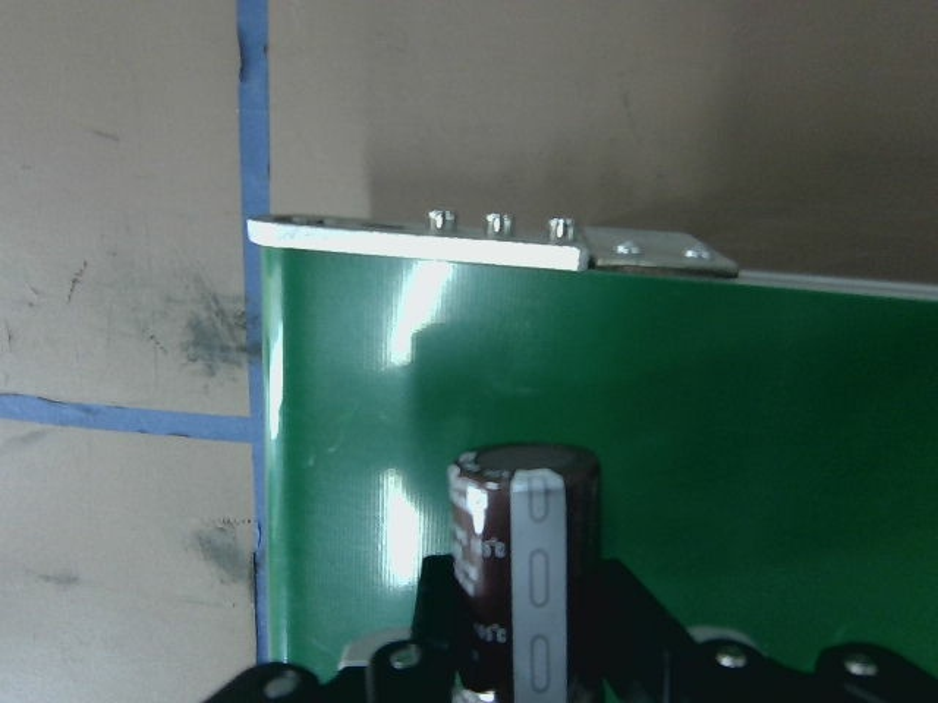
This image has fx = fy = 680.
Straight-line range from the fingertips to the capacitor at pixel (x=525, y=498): 5 centimeters.
